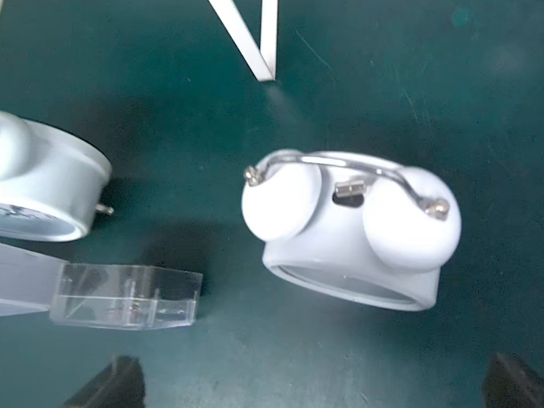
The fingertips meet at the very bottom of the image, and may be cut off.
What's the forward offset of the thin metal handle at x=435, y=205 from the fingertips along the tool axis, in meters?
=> 0.054 m.
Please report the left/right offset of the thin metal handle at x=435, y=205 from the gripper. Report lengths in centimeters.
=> 4.4 cm right.
